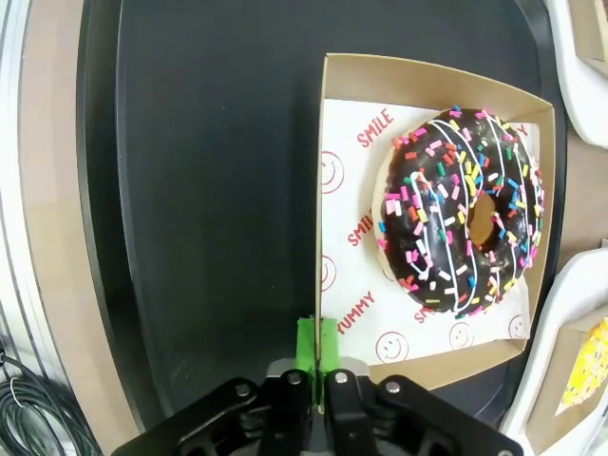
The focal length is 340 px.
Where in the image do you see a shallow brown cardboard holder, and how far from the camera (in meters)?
[343, 218], 0.144 meters

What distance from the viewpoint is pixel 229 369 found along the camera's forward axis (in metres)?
0.162

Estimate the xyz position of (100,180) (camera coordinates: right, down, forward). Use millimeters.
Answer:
(-85, -23, 124)

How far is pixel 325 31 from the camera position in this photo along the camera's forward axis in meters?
0.137

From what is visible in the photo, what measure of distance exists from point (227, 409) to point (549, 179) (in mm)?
182

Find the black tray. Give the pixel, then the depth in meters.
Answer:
(209, 189), 0.141 meters

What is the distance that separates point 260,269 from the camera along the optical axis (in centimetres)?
15.4

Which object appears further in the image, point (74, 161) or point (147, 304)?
point (147, 304)

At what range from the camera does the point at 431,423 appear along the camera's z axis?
3.12 inches

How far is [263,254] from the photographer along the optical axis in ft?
0.502

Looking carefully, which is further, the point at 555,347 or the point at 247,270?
the point at 555,347

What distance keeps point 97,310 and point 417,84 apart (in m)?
0.170

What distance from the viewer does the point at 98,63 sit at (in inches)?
4.31

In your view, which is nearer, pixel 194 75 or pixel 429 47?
pixel 194 75

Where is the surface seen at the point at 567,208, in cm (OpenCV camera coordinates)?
(19.5, -2.0, 20.0)

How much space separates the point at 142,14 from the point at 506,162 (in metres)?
0.170

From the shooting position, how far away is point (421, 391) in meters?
0.092

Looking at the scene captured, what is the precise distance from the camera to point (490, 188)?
0.425ft

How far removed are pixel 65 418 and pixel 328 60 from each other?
39.8cm
